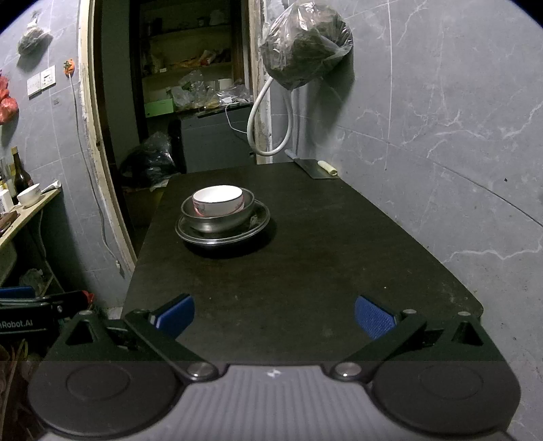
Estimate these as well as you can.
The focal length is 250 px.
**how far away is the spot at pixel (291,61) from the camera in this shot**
520 mm

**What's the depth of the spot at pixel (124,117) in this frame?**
1720 mm

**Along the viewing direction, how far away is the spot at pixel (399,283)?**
316 mm

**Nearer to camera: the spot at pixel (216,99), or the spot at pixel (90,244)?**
the spot at pixel (90,244)

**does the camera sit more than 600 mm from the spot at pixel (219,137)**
yes

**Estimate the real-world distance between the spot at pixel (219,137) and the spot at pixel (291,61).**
878 mm

